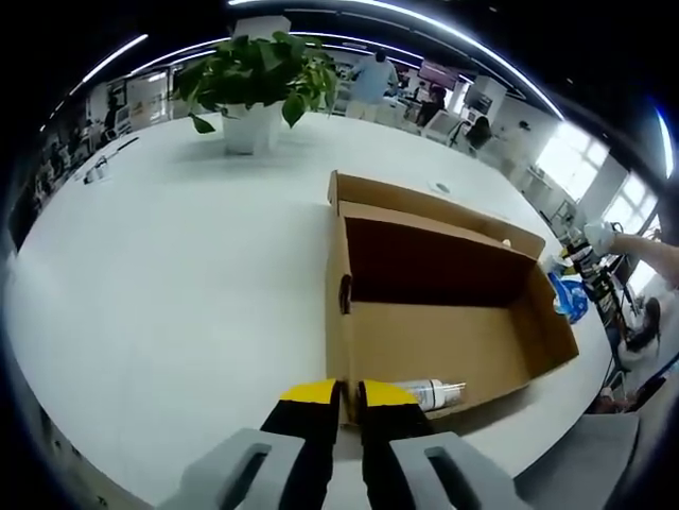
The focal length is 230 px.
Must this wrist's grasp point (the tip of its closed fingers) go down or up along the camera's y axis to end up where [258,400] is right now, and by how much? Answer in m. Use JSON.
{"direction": "down", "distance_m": 0.054}

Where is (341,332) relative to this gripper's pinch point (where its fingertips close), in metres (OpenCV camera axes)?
(-0.003, -0.018, 0.003)

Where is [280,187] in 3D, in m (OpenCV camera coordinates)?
(-0.119, -0.152, 0.348)

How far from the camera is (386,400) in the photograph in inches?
3.36

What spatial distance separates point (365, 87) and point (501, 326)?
9.079 feet

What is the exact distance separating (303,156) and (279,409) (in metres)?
0.497

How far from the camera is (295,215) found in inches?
12.19

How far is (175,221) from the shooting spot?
0.829 feet

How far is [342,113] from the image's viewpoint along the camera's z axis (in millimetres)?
2350

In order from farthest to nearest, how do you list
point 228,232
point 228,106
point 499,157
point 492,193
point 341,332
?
1. point 499,157
2. point 492,193
3. point 228,106
4. point 228,232
5. point 341,332

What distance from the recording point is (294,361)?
18.8cm

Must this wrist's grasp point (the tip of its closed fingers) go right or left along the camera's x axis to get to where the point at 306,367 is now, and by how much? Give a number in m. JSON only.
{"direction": "left", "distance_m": 0.037}

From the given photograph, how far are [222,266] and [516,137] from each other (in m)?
3.638

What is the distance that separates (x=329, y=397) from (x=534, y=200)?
16.034 feet

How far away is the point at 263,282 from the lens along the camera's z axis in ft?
0.757

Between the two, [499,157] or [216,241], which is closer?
[216,241]

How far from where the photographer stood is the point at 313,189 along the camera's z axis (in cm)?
36.1

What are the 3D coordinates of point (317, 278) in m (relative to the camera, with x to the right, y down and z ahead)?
(-0.036, 0.003, 0.250)

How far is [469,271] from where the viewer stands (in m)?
0.231

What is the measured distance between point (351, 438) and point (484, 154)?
3.222 metres

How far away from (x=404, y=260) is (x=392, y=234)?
0.115 feet

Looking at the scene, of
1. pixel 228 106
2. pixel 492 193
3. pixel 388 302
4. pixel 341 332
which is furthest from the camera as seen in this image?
pixel 492 193

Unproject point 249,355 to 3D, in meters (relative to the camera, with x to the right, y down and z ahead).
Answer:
(-0.091, 0.072, 0.180)

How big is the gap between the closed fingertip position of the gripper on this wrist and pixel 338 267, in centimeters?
6.4

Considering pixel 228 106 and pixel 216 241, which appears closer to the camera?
pixel 216 241

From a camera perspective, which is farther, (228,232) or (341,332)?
(228,232)

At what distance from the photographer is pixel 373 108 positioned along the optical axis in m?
2.109
